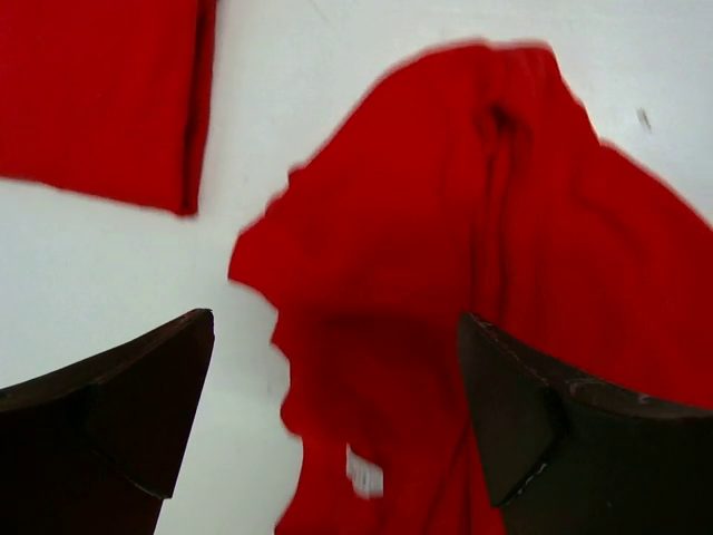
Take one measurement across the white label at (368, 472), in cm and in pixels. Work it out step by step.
Physical size: about 2.2 cm
Edge pixels: (347, 472), (382, 472)
Size in the image = 382 - 347 = 35 px
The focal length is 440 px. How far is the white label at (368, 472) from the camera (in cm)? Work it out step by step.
Depth = focal length * physical size / size in the image = 440 * 2.2 / 35 = 27.7 cm
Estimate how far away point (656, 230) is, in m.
0.208
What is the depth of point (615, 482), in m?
0.061
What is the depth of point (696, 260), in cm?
20.7
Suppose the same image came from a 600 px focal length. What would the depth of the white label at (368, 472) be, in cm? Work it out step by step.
Depth = focal length * physical size / size in the image = 600 * 2.2 / 35 = 37.7 cm
